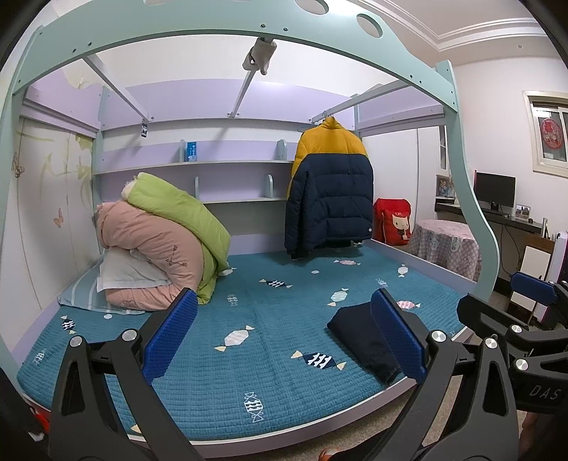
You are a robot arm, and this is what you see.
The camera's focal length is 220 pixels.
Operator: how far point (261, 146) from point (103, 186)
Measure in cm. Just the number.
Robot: 116.0
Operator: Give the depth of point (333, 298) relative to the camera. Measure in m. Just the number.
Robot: 0.941
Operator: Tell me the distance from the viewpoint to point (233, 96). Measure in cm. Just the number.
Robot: 124.1
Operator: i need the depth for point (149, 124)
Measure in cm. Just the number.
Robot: 112.9
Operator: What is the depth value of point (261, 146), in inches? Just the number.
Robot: 55.1
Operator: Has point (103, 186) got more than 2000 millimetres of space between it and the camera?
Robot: No.
